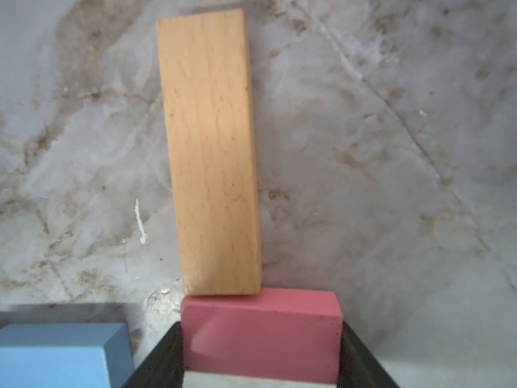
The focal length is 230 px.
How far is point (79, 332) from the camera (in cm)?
10.1
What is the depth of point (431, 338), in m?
0.096
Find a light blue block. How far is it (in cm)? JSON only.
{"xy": [44, 365], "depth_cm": 9.5}
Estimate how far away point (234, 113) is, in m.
0.076
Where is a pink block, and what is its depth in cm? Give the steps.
Pixel: (272, 334)
Edges: (181, 325), (340, 338)
Apparent size = √((340 − 181)² + (338 − 325)²) = 160 px
Actual size ≈ 5.9 cm
Distance = focal length × actual size ÷ apparent size = 230 × 5.9 ÷ 160 = 8.5 cm
